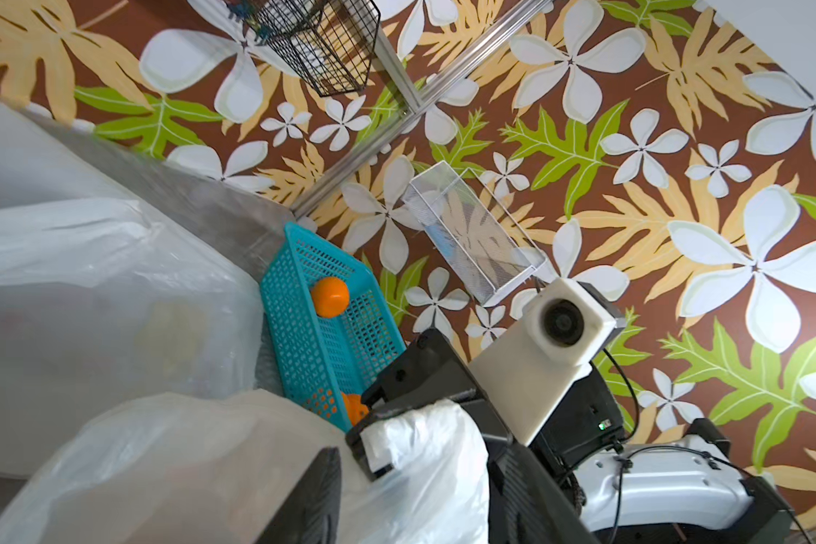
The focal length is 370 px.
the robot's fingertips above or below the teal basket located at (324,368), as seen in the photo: Below.
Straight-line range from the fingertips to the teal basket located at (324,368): 38.9 centimetres.
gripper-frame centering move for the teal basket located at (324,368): Left: 12.2 centimetres and down: 23.0 centimetres.
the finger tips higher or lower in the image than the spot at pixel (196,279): Lower.
